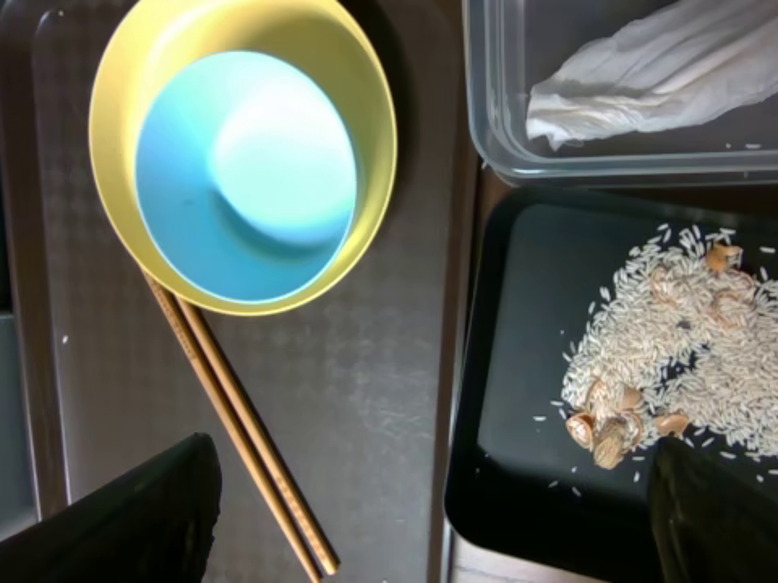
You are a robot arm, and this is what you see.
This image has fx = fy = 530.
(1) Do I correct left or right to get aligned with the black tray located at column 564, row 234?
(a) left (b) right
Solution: b
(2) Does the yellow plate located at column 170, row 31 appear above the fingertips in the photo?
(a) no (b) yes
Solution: b
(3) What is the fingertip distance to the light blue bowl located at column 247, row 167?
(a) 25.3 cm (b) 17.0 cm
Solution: a
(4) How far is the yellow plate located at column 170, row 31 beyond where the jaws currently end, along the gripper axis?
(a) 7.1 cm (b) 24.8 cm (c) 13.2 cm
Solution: b
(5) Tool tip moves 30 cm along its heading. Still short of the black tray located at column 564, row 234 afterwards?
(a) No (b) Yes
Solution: a
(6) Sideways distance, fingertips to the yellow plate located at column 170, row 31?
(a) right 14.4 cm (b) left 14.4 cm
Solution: b
